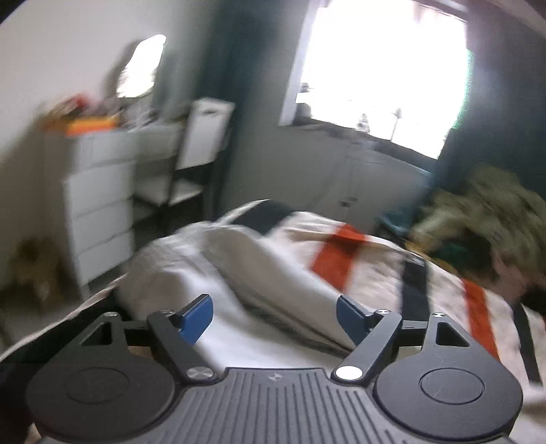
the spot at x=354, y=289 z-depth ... 458 mm
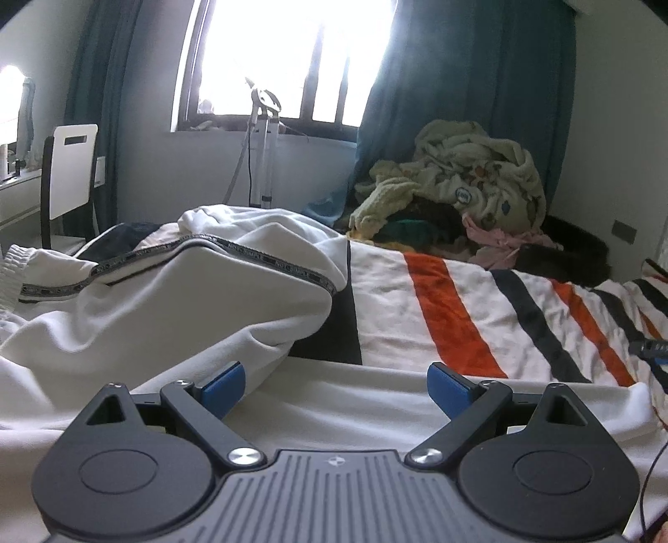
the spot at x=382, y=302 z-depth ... 497 mm
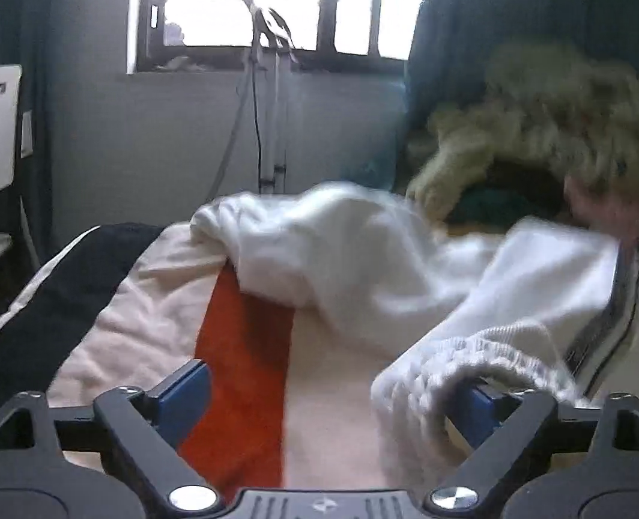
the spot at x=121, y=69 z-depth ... 1502 mm
